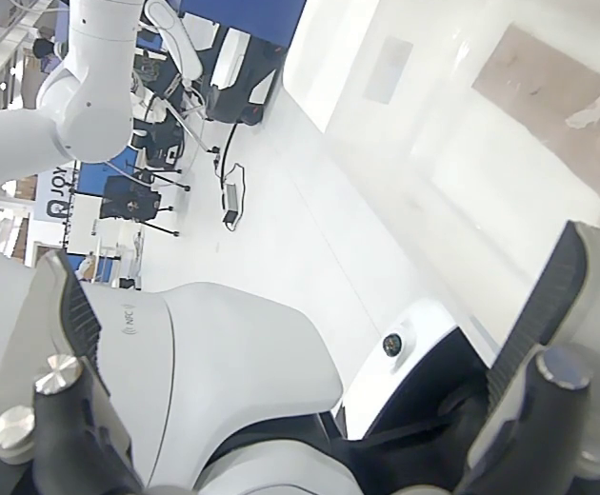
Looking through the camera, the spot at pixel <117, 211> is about 298 centimeters away.
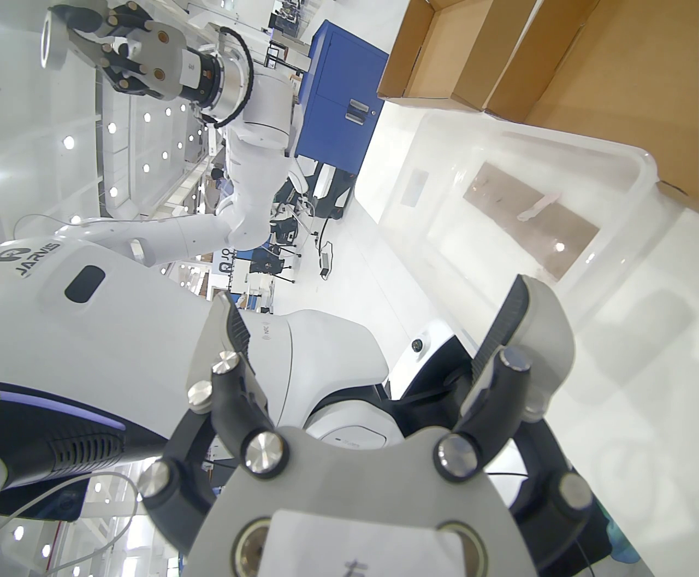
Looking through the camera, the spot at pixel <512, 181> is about 34 centimeters away.
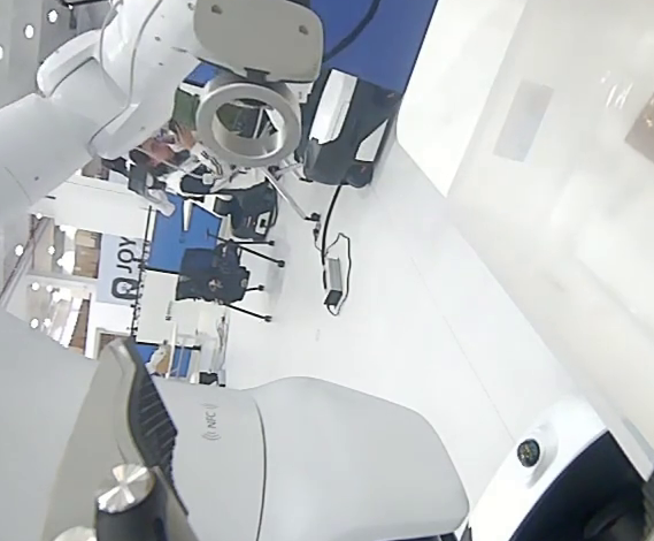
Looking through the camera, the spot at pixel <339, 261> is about 282 centimeters away.
